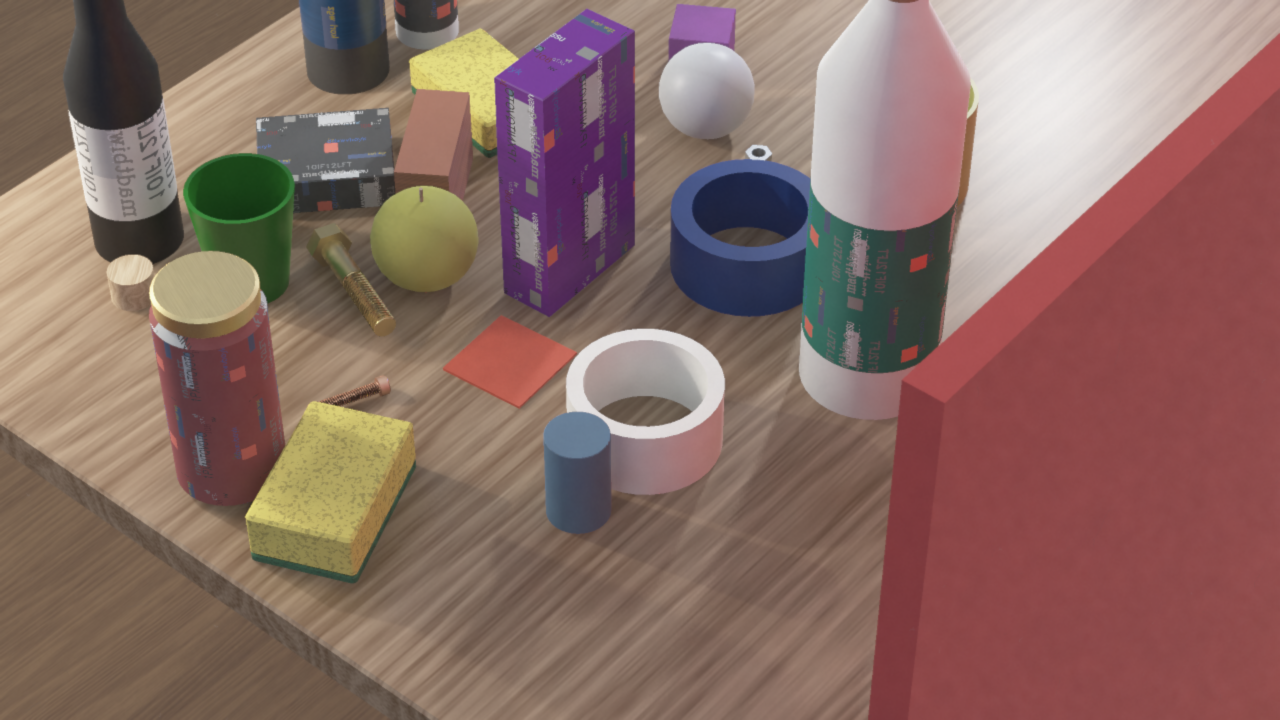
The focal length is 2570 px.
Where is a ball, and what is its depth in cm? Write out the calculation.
Pixel: (706, 91)
Edges: (707, 43), (707, 138)
Size in the image = 138 − 43 = 95 px
True size ≈ 6.5 cm
Depth = focal length × true size / size in the image = 2570 × 6.5 / 95 = 175.8 cm
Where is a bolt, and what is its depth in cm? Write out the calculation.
Pixel: (361, 392)
Edges: (334, 404), (388, 383)
Size in the image = √((388 − 334)² + (404 − 383)²) = 58 px
True size ≈ 3.6 cm
Depth = focal length × true size / size in the image = 2570 × 3.6 / 58 = 159.5 cm
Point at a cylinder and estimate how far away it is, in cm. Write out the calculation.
Pixel: (577, 472)
Edges: (576, 411), (576, 533)
Size in the image = 533 − 411 = 122 px
True size ≈ 7.4 cm
Depth = focal length × true size / size in the image = 2570 × 7.4 / 122 = 155.9 cm
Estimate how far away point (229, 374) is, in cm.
146.9
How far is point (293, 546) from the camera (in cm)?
149.4
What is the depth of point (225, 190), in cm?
167.4
